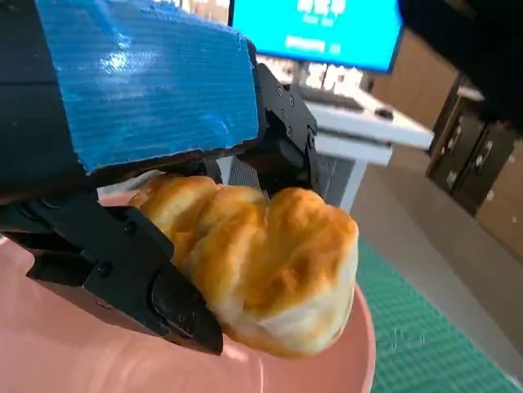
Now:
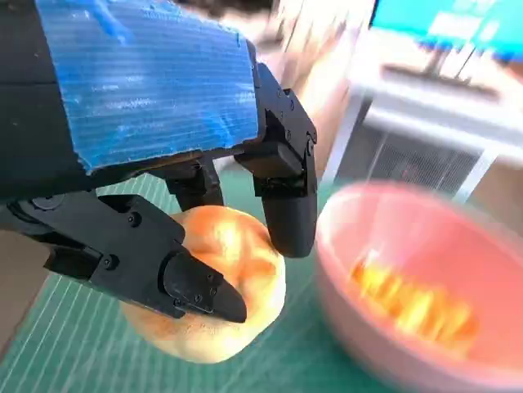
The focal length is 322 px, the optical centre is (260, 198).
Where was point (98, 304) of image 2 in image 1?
out of view
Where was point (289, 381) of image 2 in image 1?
out of view
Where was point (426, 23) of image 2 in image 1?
[282, 38]
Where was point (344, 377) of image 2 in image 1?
out of view
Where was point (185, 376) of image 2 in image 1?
out of view
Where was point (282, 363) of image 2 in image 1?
out of view
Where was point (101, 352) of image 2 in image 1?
out of view
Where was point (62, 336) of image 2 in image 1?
out of view
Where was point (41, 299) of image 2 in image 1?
out of view
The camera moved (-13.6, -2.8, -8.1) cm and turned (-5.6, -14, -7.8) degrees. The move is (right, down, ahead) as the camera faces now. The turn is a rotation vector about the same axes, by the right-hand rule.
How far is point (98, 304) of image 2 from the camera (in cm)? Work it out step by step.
Match in image 1: out of view, so can't triangulate
Depth by eye ≈ 26.8 cm
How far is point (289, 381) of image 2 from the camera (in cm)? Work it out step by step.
Match in image 1: out of view, so can't triangulate
Depth by eye ≈ 24.6 cm
